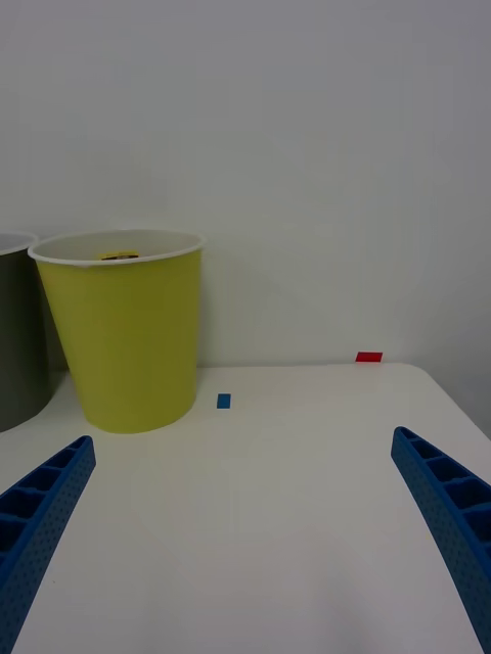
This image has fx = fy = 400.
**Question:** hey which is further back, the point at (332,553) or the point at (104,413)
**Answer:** point at (104,413)

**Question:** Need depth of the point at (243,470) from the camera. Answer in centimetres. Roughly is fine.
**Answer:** 46

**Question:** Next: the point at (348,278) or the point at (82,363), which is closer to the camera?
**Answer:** point at (82,363)

